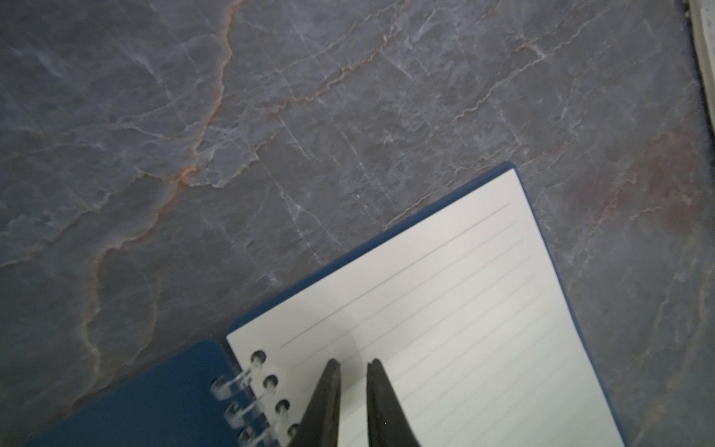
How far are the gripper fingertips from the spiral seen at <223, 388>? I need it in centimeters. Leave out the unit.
4.8
